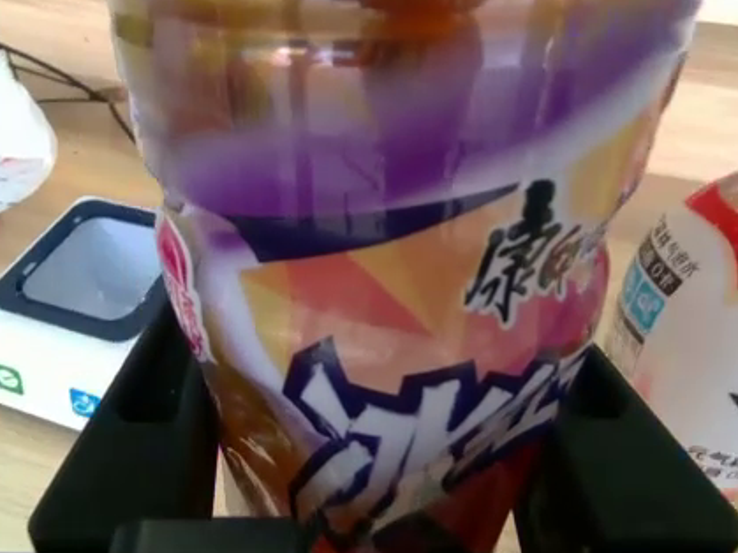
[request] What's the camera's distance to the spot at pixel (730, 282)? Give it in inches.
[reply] 6.2 in, roughly.
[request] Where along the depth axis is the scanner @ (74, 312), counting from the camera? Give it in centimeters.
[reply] 25.8 cm, roughly.
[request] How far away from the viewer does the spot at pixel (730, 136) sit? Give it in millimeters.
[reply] Somewhere near 526 mm.
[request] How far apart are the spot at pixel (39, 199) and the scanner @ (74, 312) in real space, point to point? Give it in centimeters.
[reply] roughly 22.8 cm
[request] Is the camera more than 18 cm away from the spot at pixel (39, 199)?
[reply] yep
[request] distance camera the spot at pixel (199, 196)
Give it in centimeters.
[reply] About 6.0 cm.
